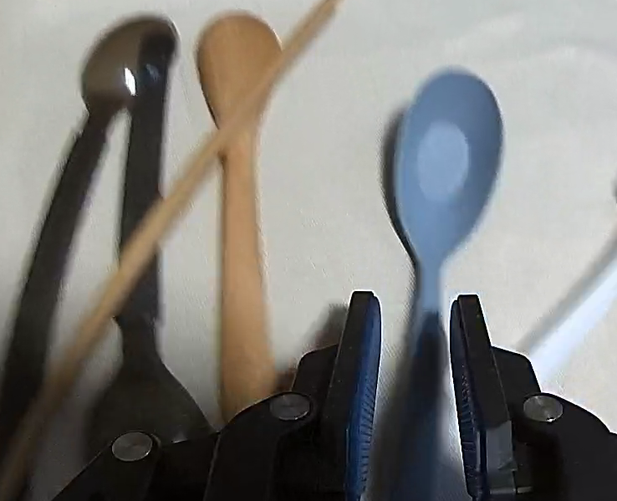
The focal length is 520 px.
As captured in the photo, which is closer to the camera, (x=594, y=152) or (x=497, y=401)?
(x=497, y=401)

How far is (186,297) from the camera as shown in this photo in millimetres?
136

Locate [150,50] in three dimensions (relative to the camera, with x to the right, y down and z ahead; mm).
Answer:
(-60, -69, 170)

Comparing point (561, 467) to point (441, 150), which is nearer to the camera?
point (561, 467)

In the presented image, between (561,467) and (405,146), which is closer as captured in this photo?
(561,467)

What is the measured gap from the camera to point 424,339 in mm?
141

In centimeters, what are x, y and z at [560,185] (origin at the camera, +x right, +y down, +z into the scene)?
(9.5, -2.3, 17.8)

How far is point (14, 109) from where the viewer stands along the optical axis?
15.1cm

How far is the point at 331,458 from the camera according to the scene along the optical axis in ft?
0.251

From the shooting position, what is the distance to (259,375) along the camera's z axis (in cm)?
12.6

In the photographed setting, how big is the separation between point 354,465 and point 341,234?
0.086m

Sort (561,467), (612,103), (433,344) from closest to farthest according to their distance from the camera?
(561,467) → (433,344) → (612,103)

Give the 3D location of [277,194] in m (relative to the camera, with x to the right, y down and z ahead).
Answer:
(-0.010, -0.017, 0.155)

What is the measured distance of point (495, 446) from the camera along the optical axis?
0.073 m

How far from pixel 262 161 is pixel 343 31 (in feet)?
0.252

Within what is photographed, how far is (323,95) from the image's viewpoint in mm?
177

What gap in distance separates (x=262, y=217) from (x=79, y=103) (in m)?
0.075

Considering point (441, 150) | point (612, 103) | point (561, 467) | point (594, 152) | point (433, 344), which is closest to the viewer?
point (561, 467)

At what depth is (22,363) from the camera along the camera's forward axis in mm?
119

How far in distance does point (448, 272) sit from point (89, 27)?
15.9 cm

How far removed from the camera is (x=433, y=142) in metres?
0.164

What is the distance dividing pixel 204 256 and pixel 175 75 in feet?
0.229

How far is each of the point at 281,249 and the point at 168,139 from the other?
52 mm
